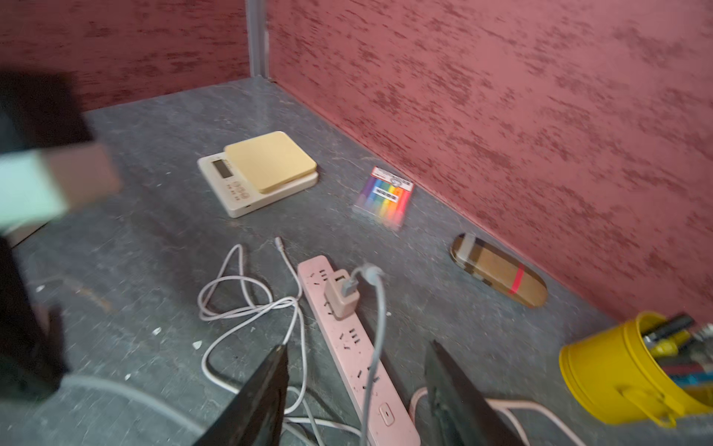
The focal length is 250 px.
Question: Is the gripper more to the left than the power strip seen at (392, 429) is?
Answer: Yes.

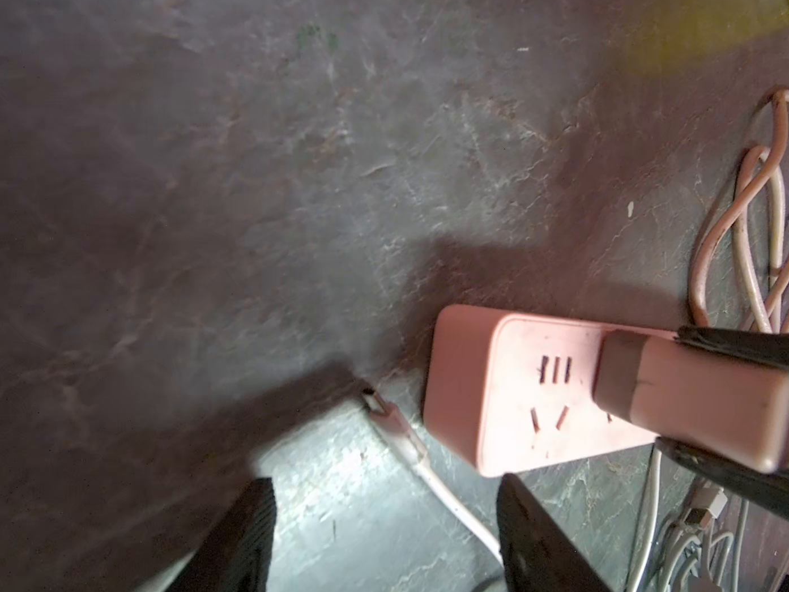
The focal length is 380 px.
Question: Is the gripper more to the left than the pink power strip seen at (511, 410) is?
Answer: Yes.

